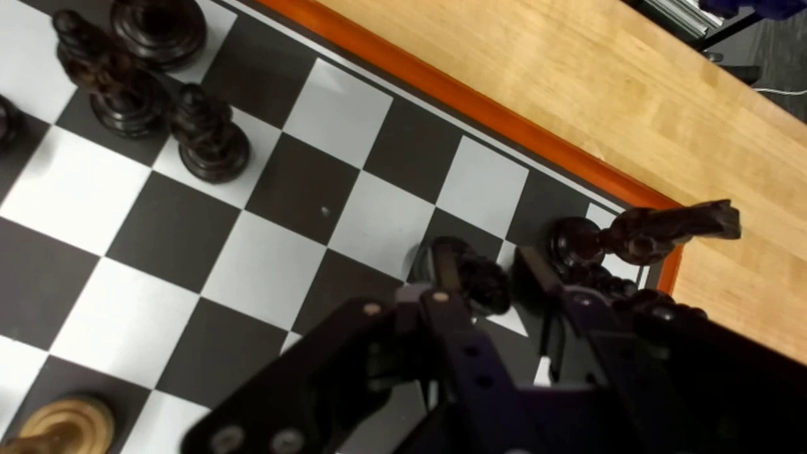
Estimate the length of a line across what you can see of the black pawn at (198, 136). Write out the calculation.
Actual size ~ 2.0 cm
Opposite edges: (179, 147), (231, 119)
Size in pixels = sqrt((231 - 179)**2 + (147 - 119)**2) = 59 px
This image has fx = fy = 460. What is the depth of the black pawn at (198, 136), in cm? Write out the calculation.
Depth = focal length * actual size / size in pixels = 460 * 2.0 / 59 = 15.6 cm
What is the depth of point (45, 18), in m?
0.189
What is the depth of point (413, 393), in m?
0.211
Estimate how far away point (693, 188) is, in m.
0.295
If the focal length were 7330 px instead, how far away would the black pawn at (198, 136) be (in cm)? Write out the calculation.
Depth = focal length * actual size / size in pixels = 7330 * 2.0 / 59 = 248.5 cm
